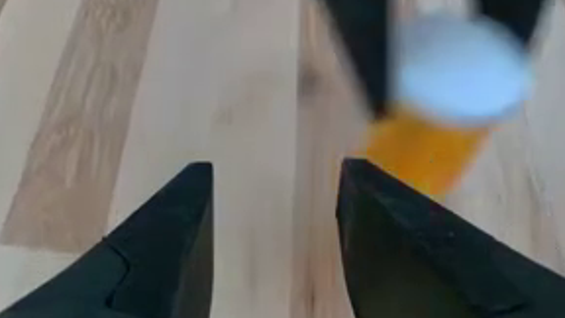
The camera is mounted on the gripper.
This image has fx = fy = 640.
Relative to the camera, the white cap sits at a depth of 199 mm.
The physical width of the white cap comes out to 46 mm.
